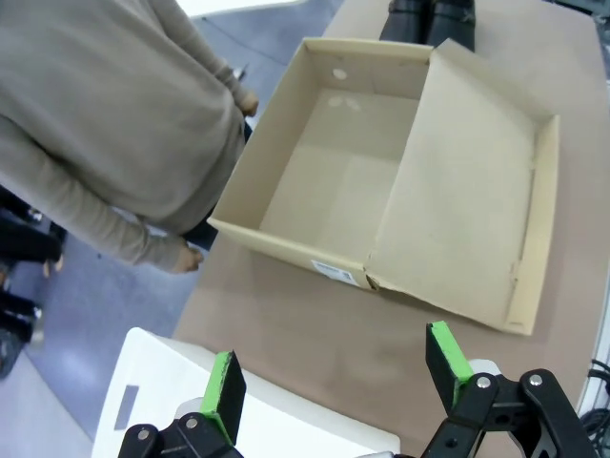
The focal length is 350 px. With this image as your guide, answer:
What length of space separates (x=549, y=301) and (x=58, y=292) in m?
2.694

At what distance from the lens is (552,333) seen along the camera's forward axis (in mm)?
357

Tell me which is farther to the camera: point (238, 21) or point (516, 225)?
point (238, 21)

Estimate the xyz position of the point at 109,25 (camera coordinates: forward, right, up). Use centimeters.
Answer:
(38.1, -28.6, 30.5)

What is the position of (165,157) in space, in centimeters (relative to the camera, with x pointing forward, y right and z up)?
(56.4, -24.5, 13.4)

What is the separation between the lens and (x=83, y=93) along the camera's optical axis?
15.73 inches

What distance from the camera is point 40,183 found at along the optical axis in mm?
405

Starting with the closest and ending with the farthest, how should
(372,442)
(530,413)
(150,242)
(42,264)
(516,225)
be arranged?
(530,413) < (372,442) < (516,225) < (150,242) < (42,264)

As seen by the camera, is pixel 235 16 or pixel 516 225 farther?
pixel 235 16

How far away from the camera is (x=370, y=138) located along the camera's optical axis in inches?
21.12

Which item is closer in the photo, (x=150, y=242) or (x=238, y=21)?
(x=150, y=242)

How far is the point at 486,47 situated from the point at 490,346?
533 mm

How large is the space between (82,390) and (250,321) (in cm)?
196.1

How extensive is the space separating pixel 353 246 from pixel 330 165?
0.142 m

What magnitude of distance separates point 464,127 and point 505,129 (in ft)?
0.277

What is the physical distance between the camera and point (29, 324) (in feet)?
6.595

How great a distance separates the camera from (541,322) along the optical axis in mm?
367

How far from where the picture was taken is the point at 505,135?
1.375 ft

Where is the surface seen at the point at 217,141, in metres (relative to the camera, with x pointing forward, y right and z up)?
(0.641, -0.169, 0.179)

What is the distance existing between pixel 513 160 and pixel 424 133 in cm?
15.5

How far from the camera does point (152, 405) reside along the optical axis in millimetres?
425

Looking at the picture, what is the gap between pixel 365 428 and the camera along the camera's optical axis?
14.39 inches

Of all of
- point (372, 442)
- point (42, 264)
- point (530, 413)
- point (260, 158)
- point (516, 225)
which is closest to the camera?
point (530, 413)
